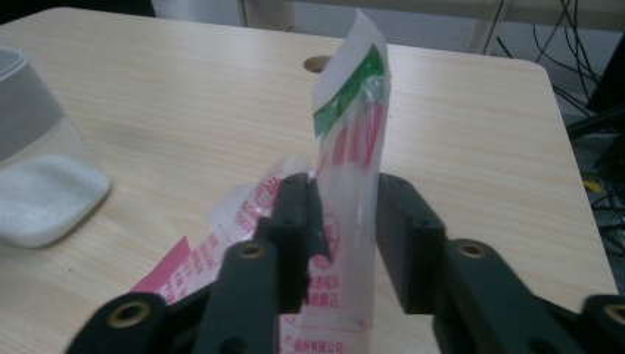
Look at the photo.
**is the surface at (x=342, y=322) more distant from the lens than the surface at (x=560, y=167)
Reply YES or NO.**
NO.

